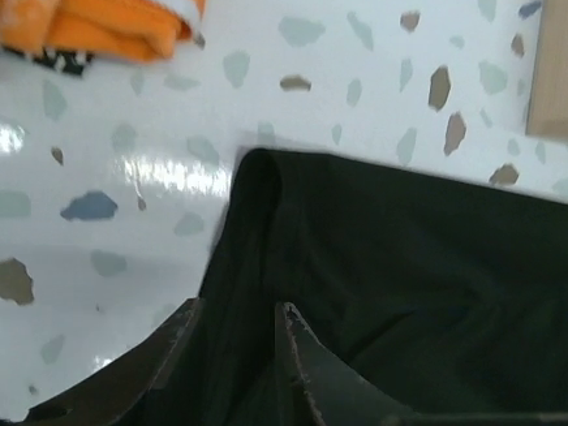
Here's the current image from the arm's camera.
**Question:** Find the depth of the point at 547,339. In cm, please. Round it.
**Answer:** Close to 28 cm.

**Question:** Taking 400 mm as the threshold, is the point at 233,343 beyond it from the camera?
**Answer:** no

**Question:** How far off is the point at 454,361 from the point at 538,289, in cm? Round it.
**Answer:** 6 cm

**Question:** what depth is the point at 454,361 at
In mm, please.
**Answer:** Roughly 258 mm.

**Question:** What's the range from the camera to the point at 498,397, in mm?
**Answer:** I'd estimate 271 mm.

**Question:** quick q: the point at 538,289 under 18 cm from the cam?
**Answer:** no

